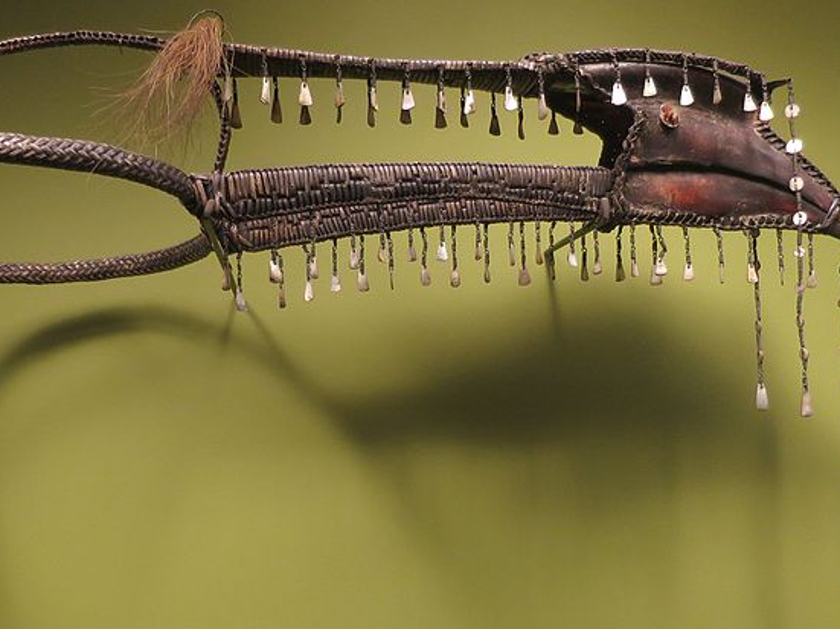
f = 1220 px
est. distance the hornbill-shaped ornament near (x=262, y=213) to the tuft of hair near (x=174, y=86) (cm)	7
distance from camera to the tuft of hair (cm)	53
depth of the hornbill-shaped ornament (cm)	53
the point at (x=256, y=517) camera range (cm)	67
camera-to-point at (x=599, y=404) distance (cm)	69
the point at (x=816, y=5) camera distance (cm)	69
estimated depth of the point at (x=357, y=319) (cm)	67
